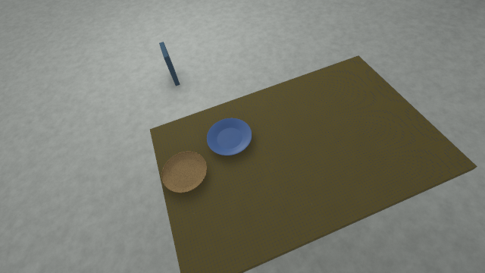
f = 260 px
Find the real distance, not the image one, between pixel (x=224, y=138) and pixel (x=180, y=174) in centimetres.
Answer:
around 24 centimeters
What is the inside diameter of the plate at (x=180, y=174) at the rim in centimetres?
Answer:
around 18 centimeters
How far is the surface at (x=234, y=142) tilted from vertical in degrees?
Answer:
around 88°
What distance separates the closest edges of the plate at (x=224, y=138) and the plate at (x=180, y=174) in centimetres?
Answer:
around 5 centimeters
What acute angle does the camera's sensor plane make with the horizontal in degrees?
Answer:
around 35°
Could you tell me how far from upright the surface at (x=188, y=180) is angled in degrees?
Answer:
around 90°
